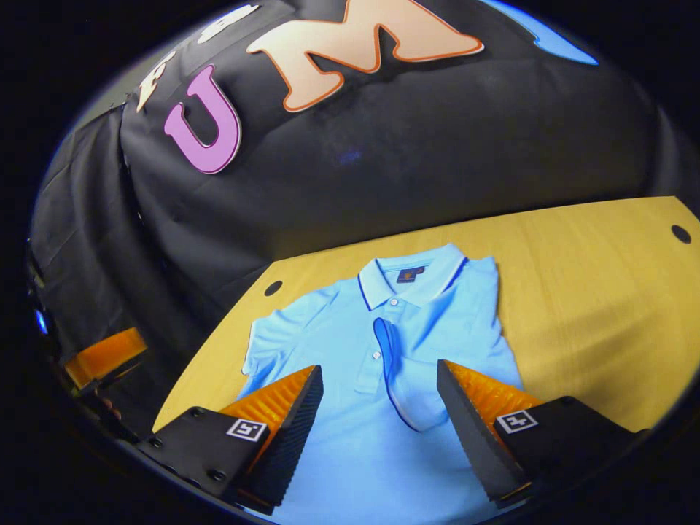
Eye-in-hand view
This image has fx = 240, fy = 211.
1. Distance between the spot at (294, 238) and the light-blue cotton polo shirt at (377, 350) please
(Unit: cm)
About 39.2 centimeters.
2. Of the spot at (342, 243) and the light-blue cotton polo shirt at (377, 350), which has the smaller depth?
The light-blue cotton polo shirt at (377, 350).
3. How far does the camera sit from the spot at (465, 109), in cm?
About 24.9 centimeters.
